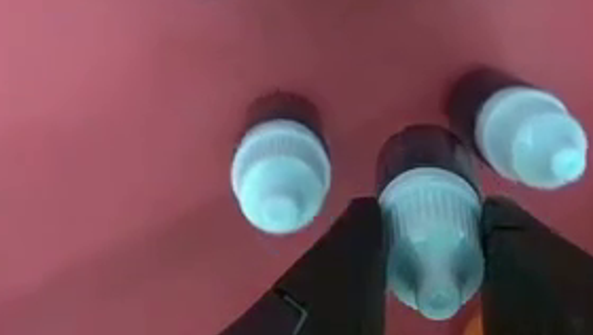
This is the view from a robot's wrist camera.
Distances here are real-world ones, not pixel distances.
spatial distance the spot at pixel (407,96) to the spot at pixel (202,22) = 0.049 m
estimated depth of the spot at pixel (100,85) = 0.154 m
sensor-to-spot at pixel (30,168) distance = 0.159 m
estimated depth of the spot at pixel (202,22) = 0.150 m
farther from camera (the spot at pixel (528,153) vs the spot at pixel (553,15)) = The spot at pixel (553,15)
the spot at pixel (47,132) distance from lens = 0.157 m
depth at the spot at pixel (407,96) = 0.157 m
